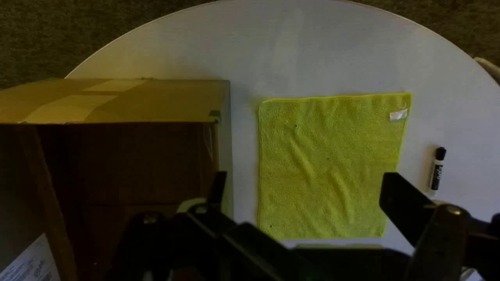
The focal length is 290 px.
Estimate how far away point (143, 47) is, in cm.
54.3
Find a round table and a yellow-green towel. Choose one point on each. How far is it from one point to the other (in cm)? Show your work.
Round table: at (312, 51), depth: about 54.8 cm
Yellow-green towel: at (331, 163), depth: about 64.0 cm
Gap in the image plane: about 23.1 cm
Depth gap = 64.0 - 54.8 = 9.2 cm
Total distance = sqrt(gap in the image plane^2 + depth gap^2) = sqrt(23.1^2 + 9.2^2) = 24.9 cm
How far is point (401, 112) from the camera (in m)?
0.595
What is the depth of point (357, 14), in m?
0.521
